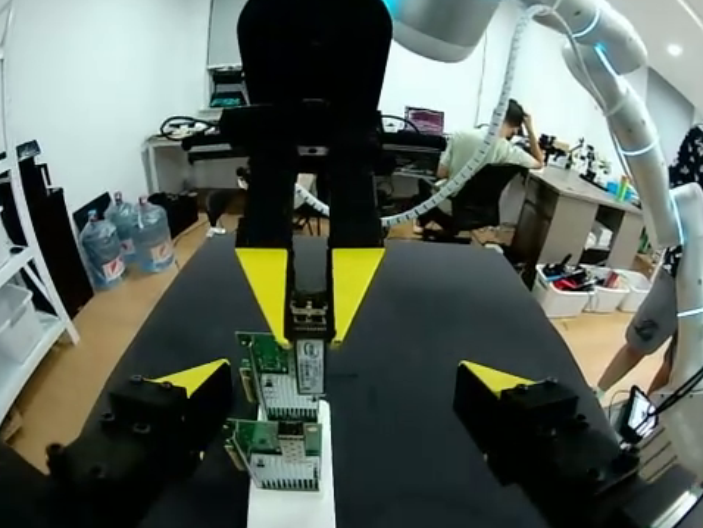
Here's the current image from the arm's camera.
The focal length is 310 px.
The camera sees pixel [136, 200] at a depth of 2.20 metres.
Judging by eye, pixel [490, 38] is 2.18 metres from the camera.
Of pixel [100, 100] and pixel [536, 356], the more distant from the viewpoint is pixel [100, 100].
Pixel [136, 200] lies at a distance from pixel [156, 240] of about 0.95 metres.
Pixel [156, 240] has a depth from the camera of 1.67 metres.
